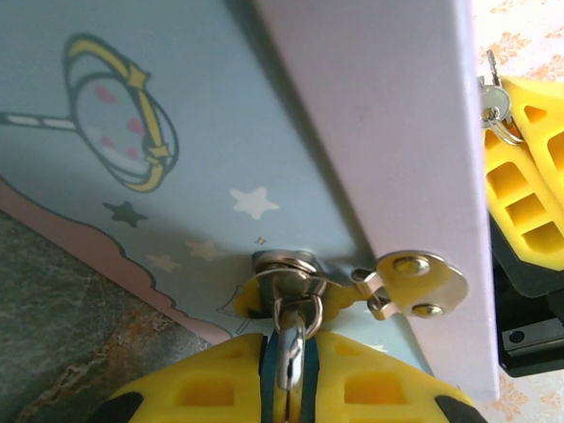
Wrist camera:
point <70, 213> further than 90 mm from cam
nope
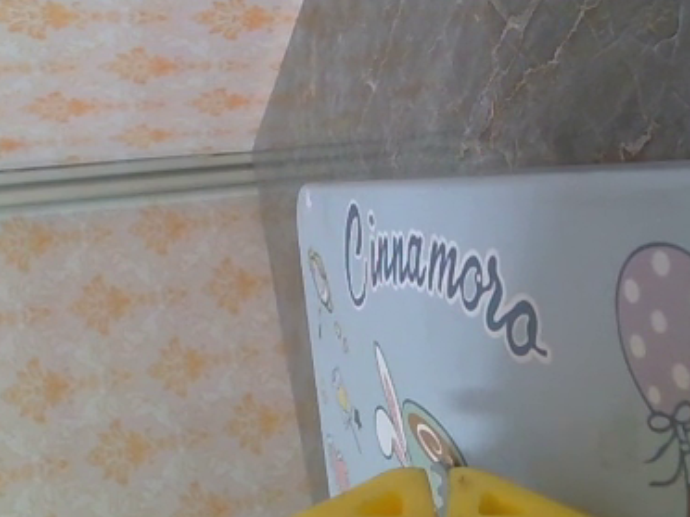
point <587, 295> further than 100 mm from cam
nope
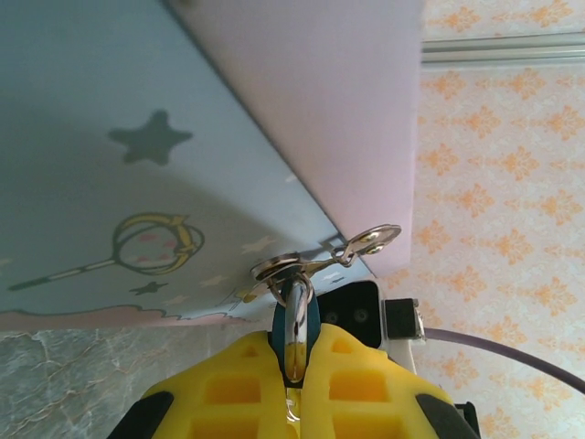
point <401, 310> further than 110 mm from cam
yep
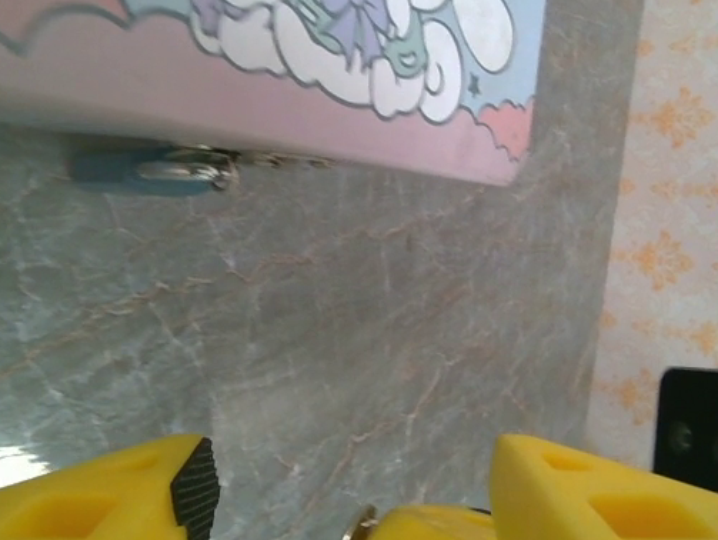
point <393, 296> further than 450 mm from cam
nope
